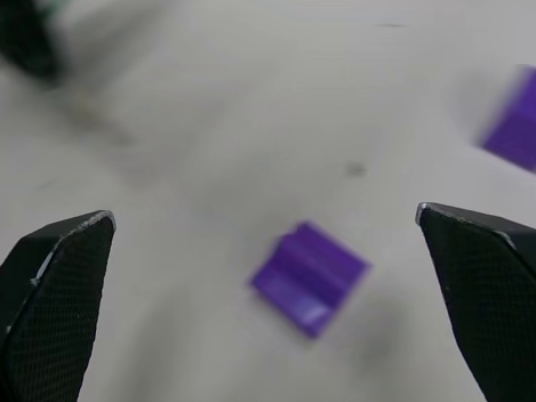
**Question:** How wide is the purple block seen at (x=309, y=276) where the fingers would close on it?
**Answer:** 3.0 centimeters

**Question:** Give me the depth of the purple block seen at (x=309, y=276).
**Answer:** 16.0 centimeters

